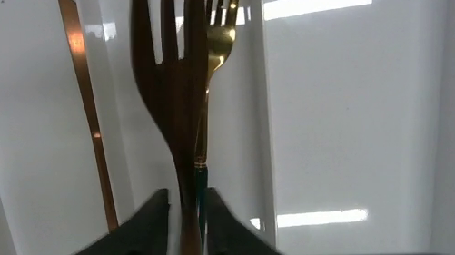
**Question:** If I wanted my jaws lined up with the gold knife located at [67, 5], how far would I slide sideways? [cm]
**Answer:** 6.2 left

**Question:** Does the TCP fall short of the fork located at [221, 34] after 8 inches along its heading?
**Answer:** Nope.

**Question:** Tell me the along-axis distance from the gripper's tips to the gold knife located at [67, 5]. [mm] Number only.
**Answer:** 93

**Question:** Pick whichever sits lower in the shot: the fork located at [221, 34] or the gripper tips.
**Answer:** The gripper tips.

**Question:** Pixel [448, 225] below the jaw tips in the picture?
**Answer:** Yep.

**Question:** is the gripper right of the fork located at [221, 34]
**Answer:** Nope.

